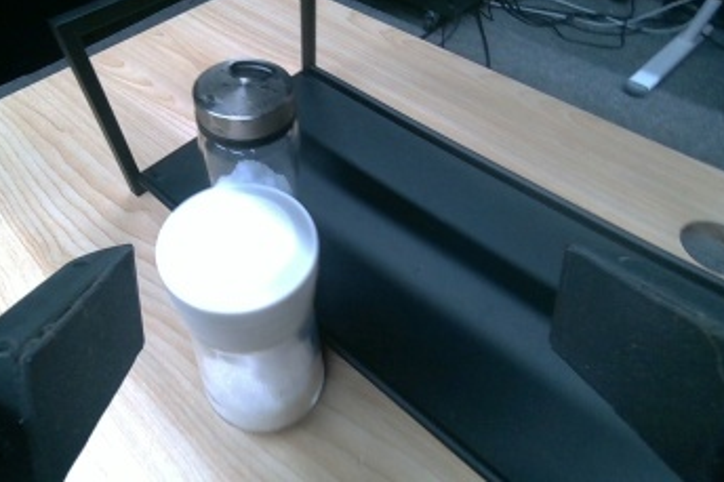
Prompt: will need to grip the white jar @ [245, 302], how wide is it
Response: approximately 1.9 in

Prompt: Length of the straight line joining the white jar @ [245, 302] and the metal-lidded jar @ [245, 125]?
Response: approximately 4.6 in

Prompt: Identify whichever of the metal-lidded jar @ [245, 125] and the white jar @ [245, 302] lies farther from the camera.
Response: the metal-lidded jar

